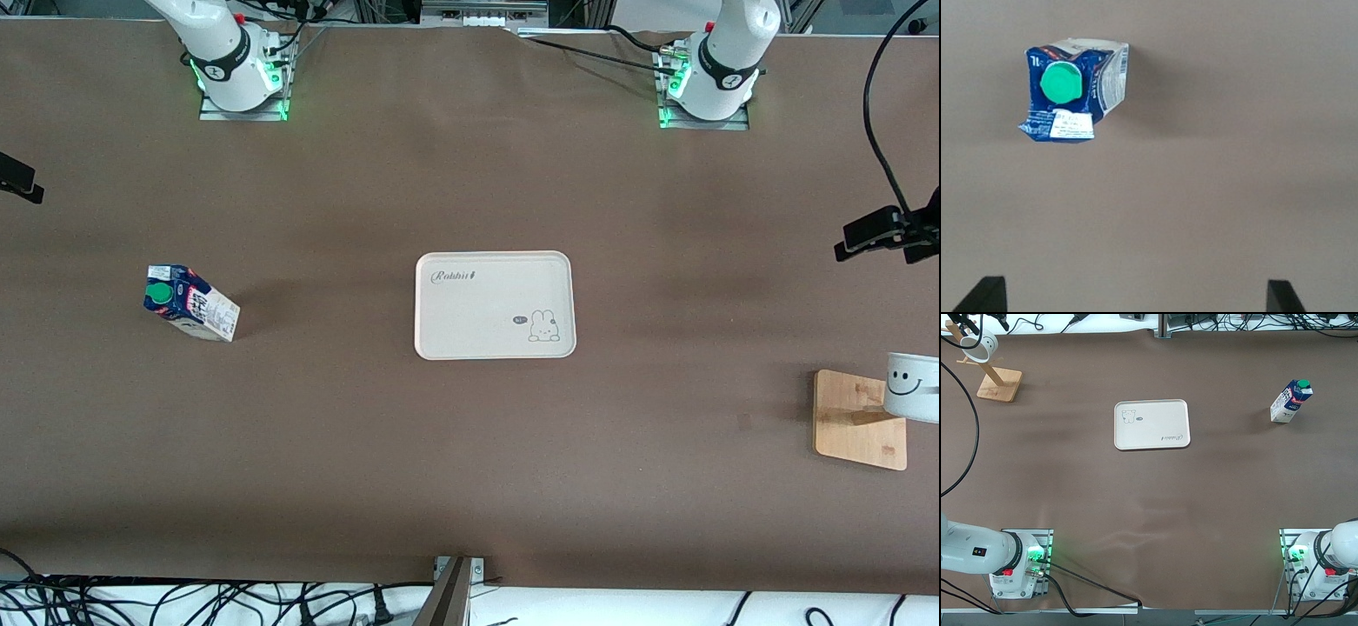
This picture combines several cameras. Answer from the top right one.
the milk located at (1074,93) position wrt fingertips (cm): 6.4 left, 6.6 up, 20.2 forward
